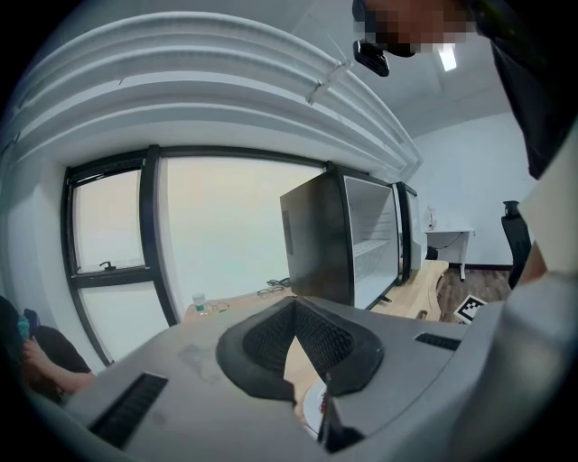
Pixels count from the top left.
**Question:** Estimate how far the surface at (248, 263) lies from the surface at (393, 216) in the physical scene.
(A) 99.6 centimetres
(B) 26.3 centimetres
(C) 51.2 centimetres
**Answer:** A

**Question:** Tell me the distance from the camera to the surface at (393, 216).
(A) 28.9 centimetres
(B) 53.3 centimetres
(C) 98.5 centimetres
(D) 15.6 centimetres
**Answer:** B

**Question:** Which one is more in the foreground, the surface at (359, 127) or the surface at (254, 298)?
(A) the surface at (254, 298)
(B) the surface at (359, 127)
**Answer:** A

